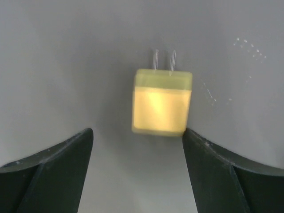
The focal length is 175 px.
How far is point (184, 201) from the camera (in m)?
0.158
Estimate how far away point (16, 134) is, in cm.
17.0
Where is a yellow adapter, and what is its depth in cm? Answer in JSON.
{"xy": [162, 104], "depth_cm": 12.8}
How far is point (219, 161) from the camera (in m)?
0.081
